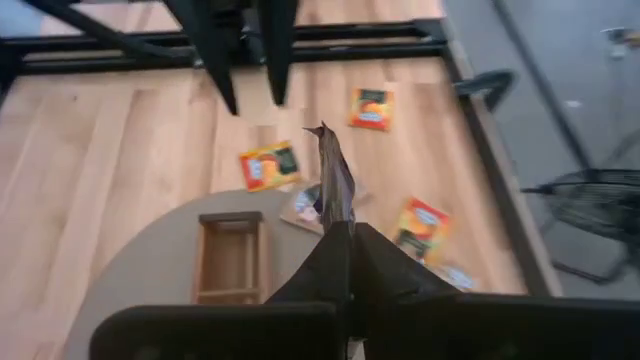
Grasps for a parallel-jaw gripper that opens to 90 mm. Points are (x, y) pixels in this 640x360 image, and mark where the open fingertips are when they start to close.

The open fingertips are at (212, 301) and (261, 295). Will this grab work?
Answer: No

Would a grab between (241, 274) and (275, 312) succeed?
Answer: Yes

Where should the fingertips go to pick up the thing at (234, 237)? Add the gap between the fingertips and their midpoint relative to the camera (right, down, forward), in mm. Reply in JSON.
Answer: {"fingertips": [[195, 231], [270, 214]], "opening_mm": 89, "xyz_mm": [-100, 49, 385]}

